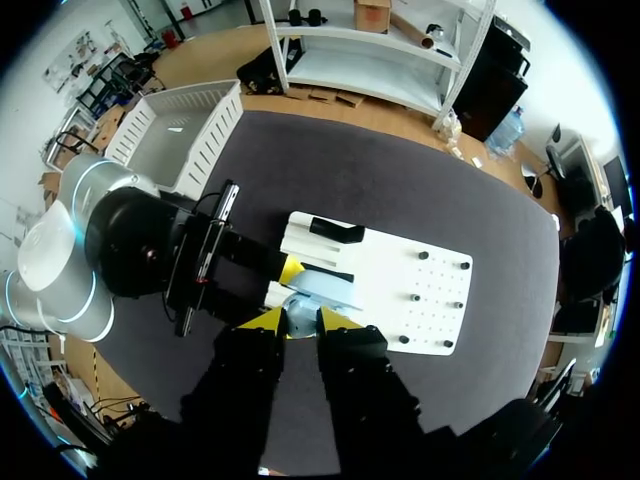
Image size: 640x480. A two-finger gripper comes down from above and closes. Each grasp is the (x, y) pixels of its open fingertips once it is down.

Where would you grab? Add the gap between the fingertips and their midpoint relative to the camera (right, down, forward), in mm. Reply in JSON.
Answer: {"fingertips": [[332, 248], [339, 219]], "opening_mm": 42, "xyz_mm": [37, 1, 280]}

